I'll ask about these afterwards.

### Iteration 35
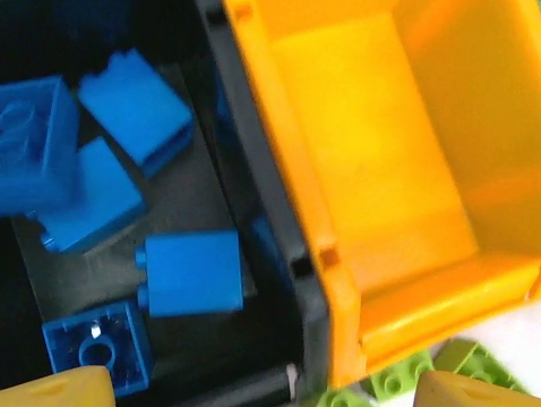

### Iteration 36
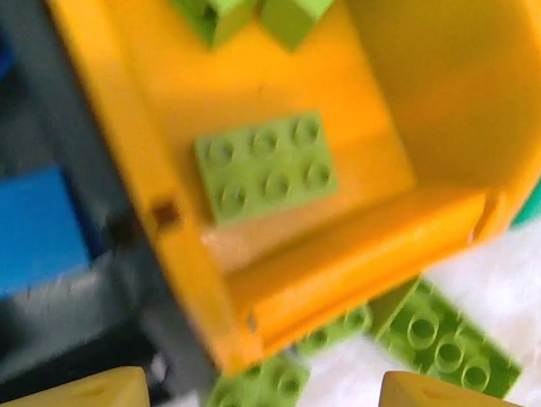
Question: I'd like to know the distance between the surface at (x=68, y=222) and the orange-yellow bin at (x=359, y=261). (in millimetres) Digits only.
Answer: 91

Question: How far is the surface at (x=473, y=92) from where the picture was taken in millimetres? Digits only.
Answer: 149

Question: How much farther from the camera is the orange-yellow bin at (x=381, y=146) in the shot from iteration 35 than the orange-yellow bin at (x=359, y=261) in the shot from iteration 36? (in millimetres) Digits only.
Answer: 94

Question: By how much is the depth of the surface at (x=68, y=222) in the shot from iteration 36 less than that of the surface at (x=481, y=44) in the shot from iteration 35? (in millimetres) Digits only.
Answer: 69

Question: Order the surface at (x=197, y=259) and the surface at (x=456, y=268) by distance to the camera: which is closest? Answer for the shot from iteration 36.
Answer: surface at (x=197, y=259)

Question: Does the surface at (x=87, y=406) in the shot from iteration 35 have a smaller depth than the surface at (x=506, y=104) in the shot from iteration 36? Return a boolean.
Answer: true

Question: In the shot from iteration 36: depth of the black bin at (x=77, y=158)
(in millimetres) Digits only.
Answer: 93

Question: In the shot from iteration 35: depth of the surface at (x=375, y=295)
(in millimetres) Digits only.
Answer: 222

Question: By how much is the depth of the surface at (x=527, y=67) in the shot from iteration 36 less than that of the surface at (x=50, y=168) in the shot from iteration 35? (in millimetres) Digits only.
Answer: 28

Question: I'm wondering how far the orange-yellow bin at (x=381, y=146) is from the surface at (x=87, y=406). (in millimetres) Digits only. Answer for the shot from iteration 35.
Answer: 196

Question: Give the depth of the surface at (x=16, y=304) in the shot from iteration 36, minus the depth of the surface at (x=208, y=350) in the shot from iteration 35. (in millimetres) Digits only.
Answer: -52

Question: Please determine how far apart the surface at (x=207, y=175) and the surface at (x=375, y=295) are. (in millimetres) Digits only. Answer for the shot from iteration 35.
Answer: 103

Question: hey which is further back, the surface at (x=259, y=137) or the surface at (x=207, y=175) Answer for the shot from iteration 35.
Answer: surface at (x=207, y=175)

